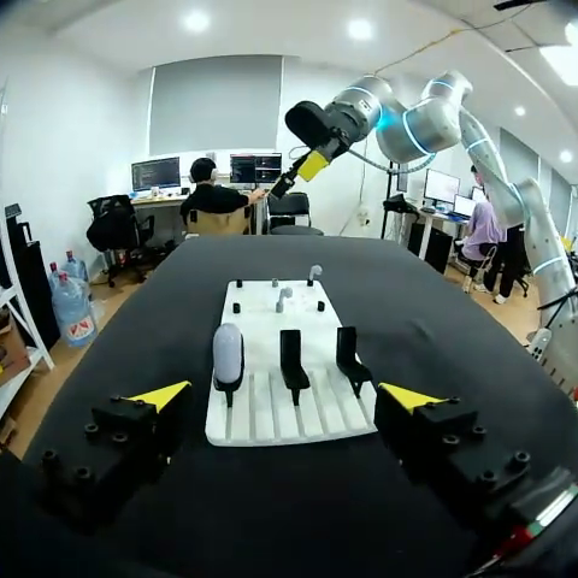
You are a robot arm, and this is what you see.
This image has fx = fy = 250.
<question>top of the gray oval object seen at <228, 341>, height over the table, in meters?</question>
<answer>approx. 0.060 m</answer>
